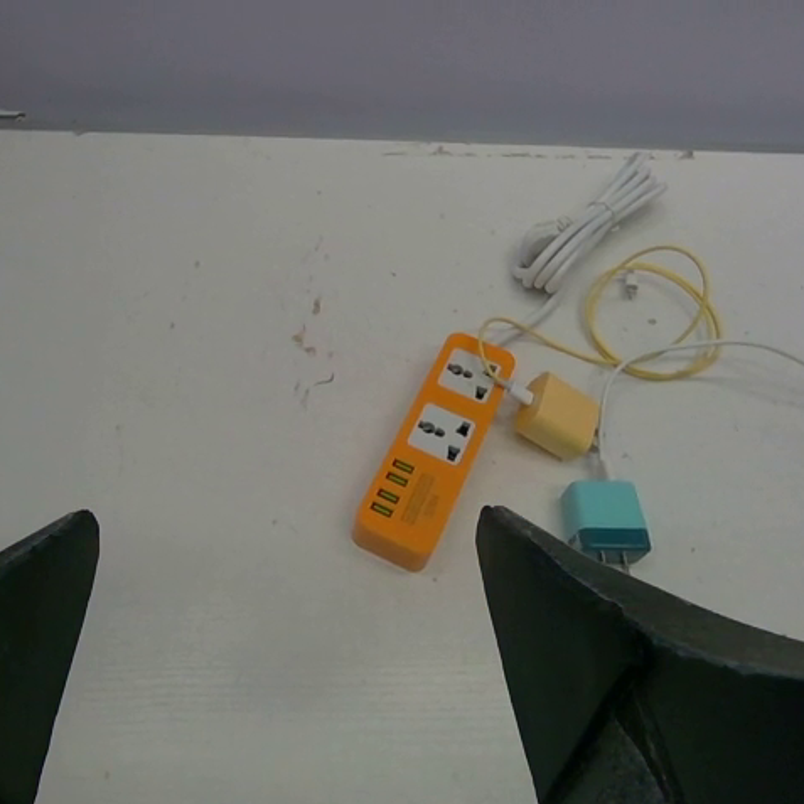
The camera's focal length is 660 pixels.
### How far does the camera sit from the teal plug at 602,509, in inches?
about 15.1 inches

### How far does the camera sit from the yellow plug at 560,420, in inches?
about 16.1 inches

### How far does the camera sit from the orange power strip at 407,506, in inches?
about 14.9 inches

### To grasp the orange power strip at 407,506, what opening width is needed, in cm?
about 4.7 centimeters

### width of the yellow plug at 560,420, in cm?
about 4.4 centimeters

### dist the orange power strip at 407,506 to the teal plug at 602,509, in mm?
about 116 millimeters

